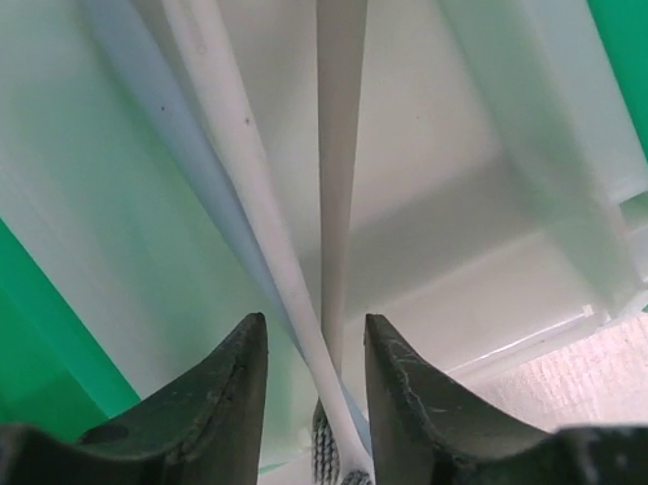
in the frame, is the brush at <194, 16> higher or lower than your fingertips The brush at <194, 16> is higher in the frame.
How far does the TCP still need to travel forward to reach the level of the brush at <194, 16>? Something like 6.7 cm.
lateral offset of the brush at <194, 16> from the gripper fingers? Roughly 3.3 cm left.
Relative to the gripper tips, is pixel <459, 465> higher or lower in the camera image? In the camera image, pixel <459, 465> appears lower than the gripper tips.
